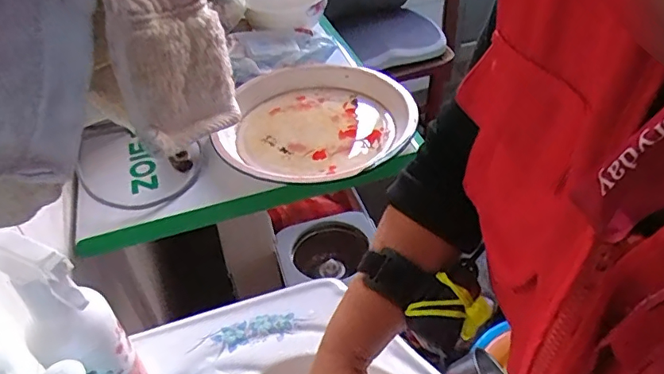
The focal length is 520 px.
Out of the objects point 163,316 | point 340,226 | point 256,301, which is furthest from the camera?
point 340,226

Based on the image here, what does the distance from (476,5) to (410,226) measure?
190.1cm

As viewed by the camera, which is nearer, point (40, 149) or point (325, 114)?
point (40, 149)

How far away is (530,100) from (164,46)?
7.93 inches

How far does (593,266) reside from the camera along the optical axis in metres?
0.247

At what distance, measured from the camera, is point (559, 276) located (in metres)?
0.261

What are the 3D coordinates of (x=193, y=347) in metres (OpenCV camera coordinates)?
(-0.152, 0.175, 0.564)

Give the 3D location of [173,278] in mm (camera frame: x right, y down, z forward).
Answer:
(-339, 196, 1104)

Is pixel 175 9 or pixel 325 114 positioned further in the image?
pixel 325 114

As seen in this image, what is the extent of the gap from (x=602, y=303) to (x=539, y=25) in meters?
0.150

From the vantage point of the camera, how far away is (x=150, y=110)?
18.9cm

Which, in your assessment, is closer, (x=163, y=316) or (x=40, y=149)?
(x=40, y=149)

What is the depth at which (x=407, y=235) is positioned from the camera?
0.436m

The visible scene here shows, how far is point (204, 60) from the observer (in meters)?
0.213

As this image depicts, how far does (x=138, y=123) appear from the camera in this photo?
189 mm

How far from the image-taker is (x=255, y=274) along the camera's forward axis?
1.251 m

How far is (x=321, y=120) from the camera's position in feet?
2.702

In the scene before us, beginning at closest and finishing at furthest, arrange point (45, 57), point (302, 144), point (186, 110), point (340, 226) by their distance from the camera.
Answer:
1. point (45, 57)
2. point (186, 110)
3. point (302, 144)
4. point (340, 226)

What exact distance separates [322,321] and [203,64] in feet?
1.409

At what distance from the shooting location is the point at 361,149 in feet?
2.562

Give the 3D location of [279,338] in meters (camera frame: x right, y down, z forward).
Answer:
(-0.058, 0.167, 0.571)

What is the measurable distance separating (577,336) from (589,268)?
3.8 centimetres

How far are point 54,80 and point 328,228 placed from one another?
1100 millimetres
